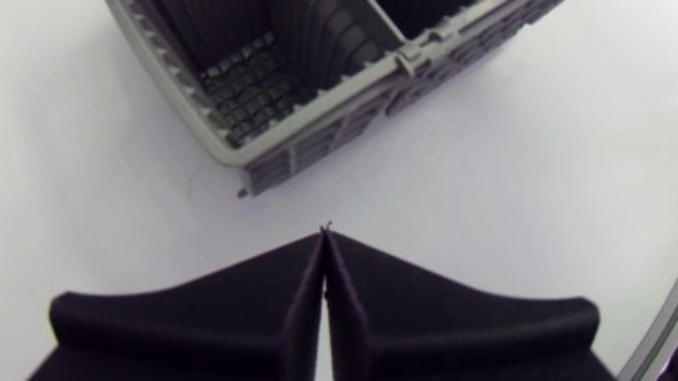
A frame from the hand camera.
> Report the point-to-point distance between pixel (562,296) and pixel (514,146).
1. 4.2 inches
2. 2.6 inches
1. 4.2 inches
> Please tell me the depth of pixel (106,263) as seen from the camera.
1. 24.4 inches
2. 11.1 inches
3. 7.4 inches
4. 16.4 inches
3. 7.4 inches
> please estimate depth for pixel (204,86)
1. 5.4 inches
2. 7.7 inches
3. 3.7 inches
2. 7.7 inches
